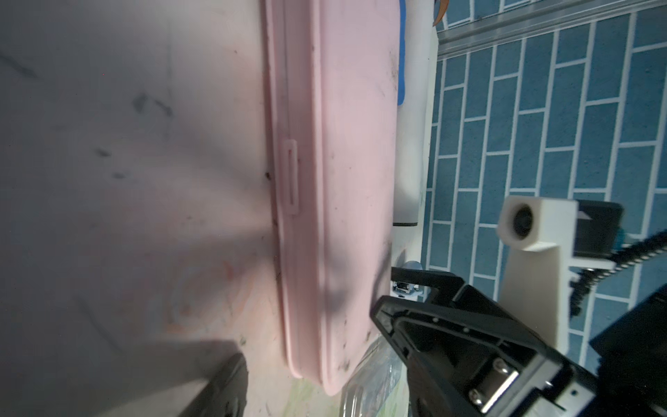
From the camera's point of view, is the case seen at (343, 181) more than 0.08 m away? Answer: Yes.
